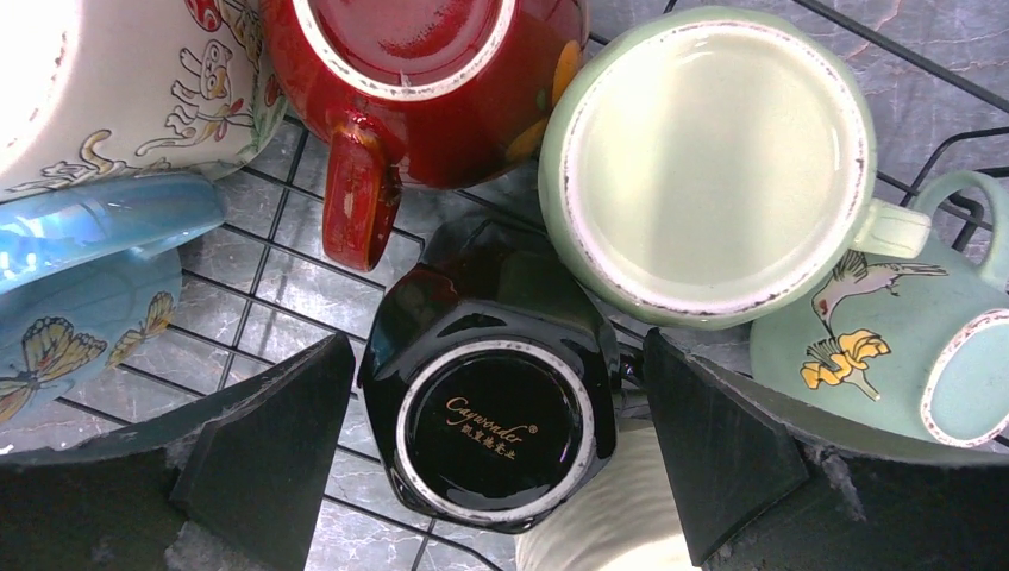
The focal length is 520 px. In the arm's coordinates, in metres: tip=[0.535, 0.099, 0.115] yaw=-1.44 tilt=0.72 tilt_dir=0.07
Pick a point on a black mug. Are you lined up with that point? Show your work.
Black mug: pixel (488, 377)
Spot straight below the gripper: (496, 345)
Offset right in the image ≈ -0.003 m
Offset up in the image ≈ 0.001 m
Image right, in the arm's axes = (cos(yaw), sin(yaw)) = (cos(-1.44), sin(-1.44)) = (0.130, -0.991)
Image up, in the arm's axes = (-sin(yaw), cos(yaw)) = (0.991, 0.130)
Move = offset right · image right + offset up · image up = -0.003 · (0.130, -0.991) + 0.001 · (0.991, 0.130) = (0.001, 0.003) m
Target = tip + move = (0.535, 0.099) + (0.001, 0.003) = (0.536, 0.102) m
Distance to move = √(0.001² + 0.003²) = 0.003 m
Lined up (within 0.02 m)? 0.003 < 0.02, so yes
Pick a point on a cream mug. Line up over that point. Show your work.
Cream mug: pixel (145, 94)
Spot straight below the gripper: (496, 345)
Offset right in the image ≈ -0.085 m
Offset up in the image ≈ 0.067 m
Image right, in the arm's axes = (cos(yaw), sin(yaw)) = (cos(-1.44), sin(-1.44)) = (0.130, -0.991)
Image up, in the arm's axes = (-sin(yaw), cos(yaw)) = (0.991, 0.130)
Move = offset right · image right + offset up · image up = -0.085 · (0.130, -0.991) + 0.067 · (0.991, 0.130) = (0.055, 0.093) m
Target = tip + move = (0.535, 0.099) + (0.055, 0.093) = (0.590, 0.192) m
Distance to move = √(0.055² + 0.093²) = 0.108 m
Lined up already (within 0.02 m)? 0.108 ≥ 0.02, so no
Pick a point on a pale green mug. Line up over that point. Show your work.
Pale green mug: pixel (709, 205)
Spot straight below the gripper: (496, 345)
Offset right in the image ≈ 0.052 m
Offset up in the image ≈ 0.040 m
Image right, in the arm's axes = (cos(yaw), sin(yaw)) = (cos(-1.44), sin(-1.44)) = (0.130, -0.991)
Image up, in the arm's axes = (-sin(yaw), cos(yaw)) = (0.991, 0.130)
Move = offset right · image right + offset up · image up = 0.052 · (0.130, -0.991) + 0.040 · (0.991, 0.130) = (0.046, -0.046) m
Target = tip + move = (0.535, 0.099) + (0.046, -0.046) = (0.581, 0.053) m
Distance to move = √(0.046² + (-0.046)²) = 0.065 m
Lined up already (within 0.02 m)? 0.065 ≥ 0.02, so no
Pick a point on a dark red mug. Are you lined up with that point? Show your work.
Dark red mug: pixel (425, 82)
Spot straight below the gripper: (496, 345)
Offset right in the image ≈ -0.018 m
Offset up in the image ≈ 0.071 m
Image right, in the arm's axes = (cos(yaw), sin(yaw)) = (cos(-1.44), sin(-1.44)) = (0.130, -0.991)
Image up, in the arm's axes = (-sin(yaw), cos(yaw)) = (0.991, 0.130)
Move = offset right · image right + offset up · image up = -0.018 · (0.130, -0.991) + 0.071 · (0.991, 0.130) = (0.068, 0.027) m
Target = tip + move = (0.535, 0.099) + (0.068, 0.027) = (0.603, 0.126) m
Distance to move = √(0.068² + 0.027²) = 0.073 m
Lined up (within 0.02 m)? 0.073 ≥ 0.02, so no
